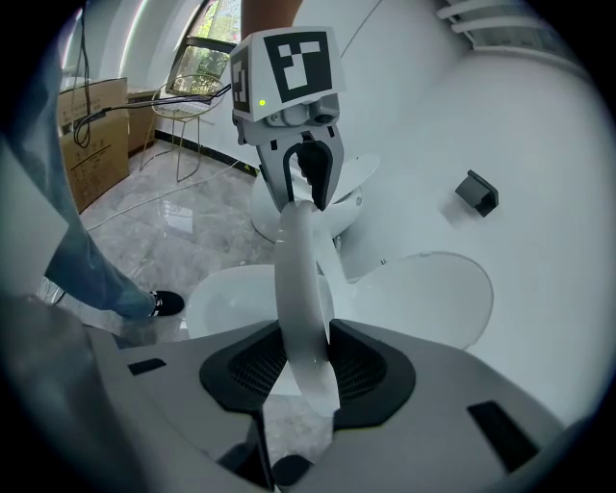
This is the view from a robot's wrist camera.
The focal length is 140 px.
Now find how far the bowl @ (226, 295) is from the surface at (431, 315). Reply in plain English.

As the crow flies, the surface at (431, 315) to the bowl @ (226, 295) is 54.9 centimeters.

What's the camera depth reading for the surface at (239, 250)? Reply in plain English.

The range from the camera to the surface at (239, 250) is 85.2 centimeters.

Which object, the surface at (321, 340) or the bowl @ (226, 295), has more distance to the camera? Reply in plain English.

Of the surface at (321, 340) and the bowl @ (226, 295), the more distant from the viewpoint is the bowl @ (226, 295).

